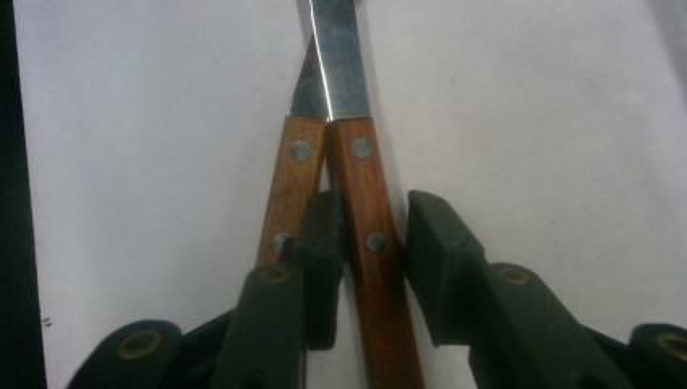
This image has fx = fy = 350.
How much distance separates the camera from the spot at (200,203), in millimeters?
112 mm
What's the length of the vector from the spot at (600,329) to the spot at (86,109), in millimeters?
179 mm
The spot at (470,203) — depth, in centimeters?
11.2 cm
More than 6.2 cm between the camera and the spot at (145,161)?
Yep
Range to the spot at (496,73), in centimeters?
11.7 cm
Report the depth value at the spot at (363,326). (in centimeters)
8.2 cm
